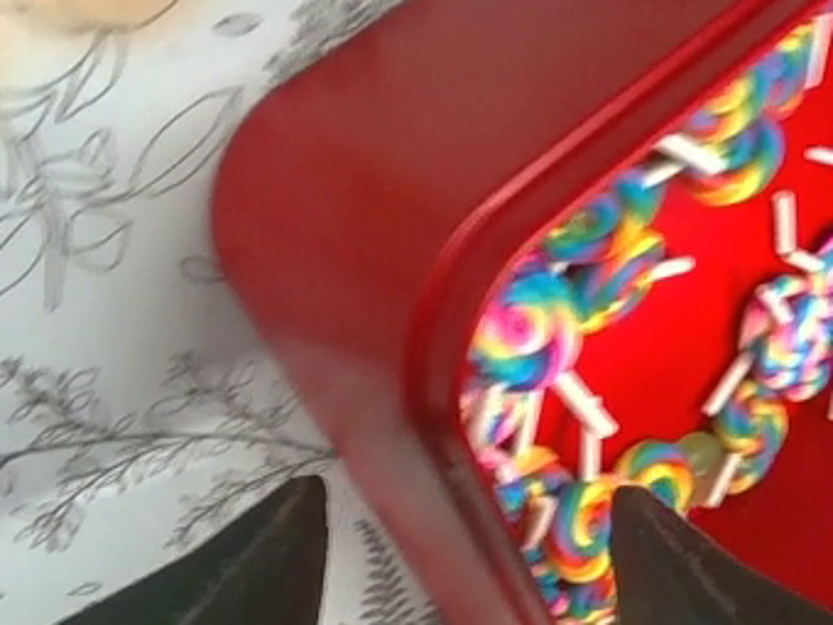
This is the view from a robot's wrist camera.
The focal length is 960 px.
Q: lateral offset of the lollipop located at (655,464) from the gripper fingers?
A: Right 4.8 cm.
